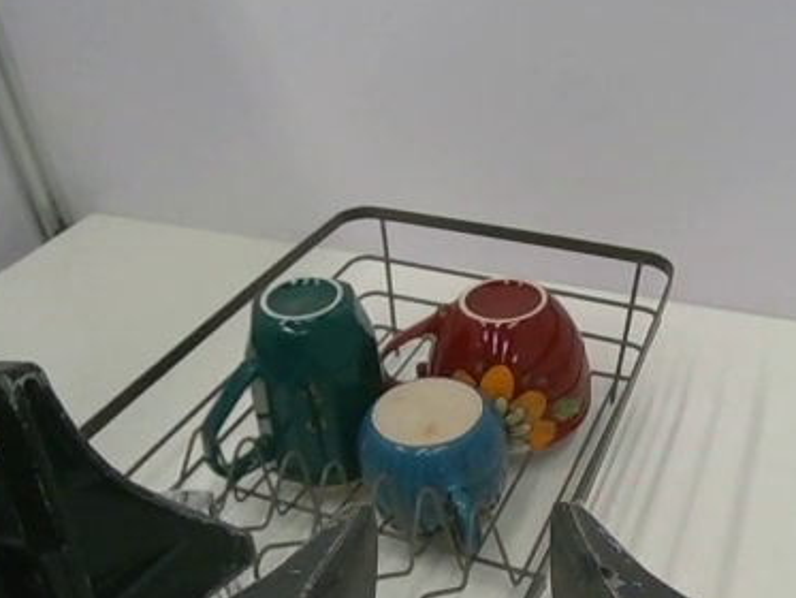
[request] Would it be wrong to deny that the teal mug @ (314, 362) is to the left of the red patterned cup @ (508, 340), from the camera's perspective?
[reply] yes
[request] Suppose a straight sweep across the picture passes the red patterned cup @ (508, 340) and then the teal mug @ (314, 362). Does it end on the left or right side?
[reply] left
